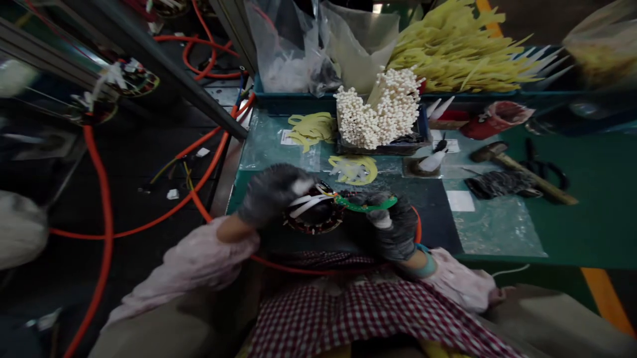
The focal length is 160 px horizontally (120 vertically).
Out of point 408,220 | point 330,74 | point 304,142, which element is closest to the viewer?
point 408,220

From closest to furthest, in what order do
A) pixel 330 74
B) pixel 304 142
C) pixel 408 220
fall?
pixel 408 220 < pixel 330 74 < pixel 304 142

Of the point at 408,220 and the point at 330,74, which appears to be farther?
the point at 330,74

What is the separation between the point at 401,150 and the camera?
37.1 cm

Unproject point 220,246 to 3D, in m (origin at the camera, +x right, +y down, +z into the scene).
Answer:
(-0.134, 0.124, 0.219)

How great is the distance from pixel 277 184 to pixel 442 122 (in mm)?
452

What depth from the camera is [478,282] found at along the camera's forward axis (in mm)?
222

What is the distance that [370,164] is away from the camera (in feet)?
1.246

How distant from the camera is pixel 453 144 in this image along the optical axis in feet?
1.294

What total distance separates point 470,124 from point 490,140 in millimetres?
87

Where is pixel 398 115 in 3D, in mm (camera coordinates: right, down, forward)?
(141, -146, 266)

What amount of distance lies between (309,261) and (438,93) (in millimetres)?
586

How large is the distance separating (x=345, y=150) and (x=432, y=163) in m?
0.195

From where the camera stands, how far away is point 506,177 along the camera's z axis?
33.5 centimetres

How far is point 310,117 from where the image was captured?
0.428m

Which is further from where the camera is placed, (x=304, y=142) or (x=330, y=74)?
(x=304, y=142)

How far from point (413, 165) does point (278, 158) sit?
332mm

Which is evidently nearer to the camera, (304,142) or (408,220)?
(408,220)

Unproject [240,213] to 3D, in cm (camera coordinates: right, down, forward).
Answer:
(-10.6, 6.2, 21.7)

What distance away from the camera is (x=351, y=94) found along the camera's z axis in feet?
0.891

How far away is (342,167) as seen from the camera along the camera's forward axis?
38.3 centimetres

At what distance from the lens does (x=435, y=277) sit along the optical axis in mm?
229

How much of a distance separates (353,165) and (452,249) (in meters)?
0.308
